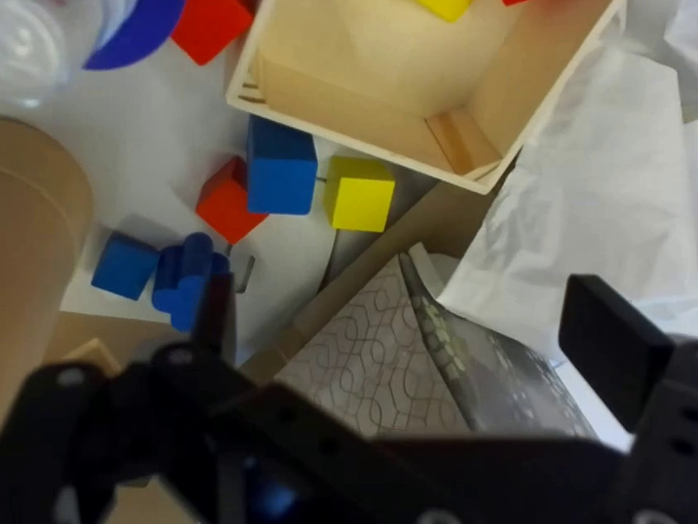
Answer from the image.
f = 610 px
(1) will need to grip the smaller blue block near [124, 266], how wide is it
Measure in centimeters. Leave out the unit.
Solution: 3.2
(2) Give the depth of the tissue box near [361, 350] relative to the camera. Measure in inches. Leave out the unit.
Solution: 12.0
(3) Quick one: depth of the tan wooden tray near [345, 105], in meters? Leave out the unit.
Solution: 0.292
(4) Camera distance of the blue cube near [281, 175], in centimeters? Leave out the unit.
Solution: 26.7
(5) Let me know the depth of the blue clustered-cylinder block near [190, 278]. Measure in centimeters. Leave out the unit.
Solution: 33.3
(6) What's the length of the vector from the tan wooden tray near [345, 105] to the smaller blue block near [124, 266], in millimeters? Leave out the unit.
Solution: 159
